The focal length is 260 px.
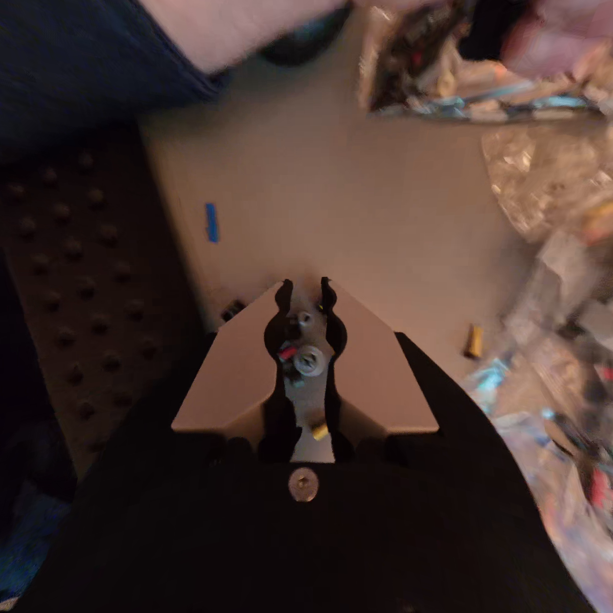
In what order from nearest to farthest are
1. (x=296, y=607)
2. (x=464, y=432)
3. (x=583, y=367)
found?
(x=296, y=607) → (x=464, y=432) → (x=583, y=367)

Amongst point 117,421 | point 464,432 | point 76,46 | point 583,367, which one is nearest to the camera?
point 464,432

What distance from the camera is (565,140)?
0.563 feet

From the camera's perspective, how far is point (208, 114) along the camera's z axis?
170 mm

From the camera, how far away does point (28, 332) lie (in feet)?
0.82

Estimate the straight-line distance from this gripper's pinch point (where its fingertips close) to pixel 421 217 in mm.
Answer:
91

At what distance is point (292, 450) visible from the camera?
168 mm

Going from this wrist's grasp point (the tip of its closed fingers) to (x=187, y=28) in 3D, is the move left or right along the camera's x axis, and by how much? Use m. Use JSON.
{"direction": "left", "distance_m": 0.038}

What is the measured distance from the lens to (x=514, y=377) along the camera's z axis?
17.1cm

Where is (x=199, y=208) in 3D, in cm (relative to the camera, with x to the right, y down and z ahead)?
(-7.1, -6.5, 17.0)

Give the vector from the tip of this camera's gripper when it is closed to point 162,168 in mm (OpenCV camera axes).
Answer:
(-96, -76, 17)

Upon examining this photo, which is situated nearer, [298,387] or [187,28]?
[187,28]

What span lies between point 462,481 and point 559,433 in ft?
0.60

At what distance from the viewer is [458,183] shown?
0.17 metres

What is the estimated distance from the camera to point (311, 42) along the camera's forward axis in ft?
0.48

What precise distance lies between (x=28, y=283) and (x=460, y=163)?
0.28m

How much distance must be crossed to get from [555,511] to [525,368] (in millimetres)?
89

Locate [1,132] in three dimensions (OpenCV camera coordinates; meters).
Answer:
(-0.135, -0.077, 0.114)

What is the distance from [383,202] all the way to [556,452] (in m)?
0.20

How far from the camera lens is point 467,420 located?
6.5 centimetres

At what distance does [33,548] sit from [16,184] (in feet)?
1.08

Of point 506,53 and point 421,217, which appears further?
point 421,217

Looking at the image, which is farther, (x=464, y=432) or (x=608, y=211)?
(x=608, y=211)

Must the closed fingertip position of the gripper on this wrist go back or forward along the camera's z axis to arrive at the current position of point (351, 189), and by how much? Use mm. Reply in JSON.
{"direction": "forward", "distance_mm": 19}

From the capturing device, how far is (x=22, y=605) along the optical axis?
39mm

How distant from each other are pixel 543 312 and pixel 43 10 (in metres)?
0.26

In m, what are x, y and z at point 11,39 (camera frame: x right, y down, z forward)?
(-0.091, -0.083, 0.079)
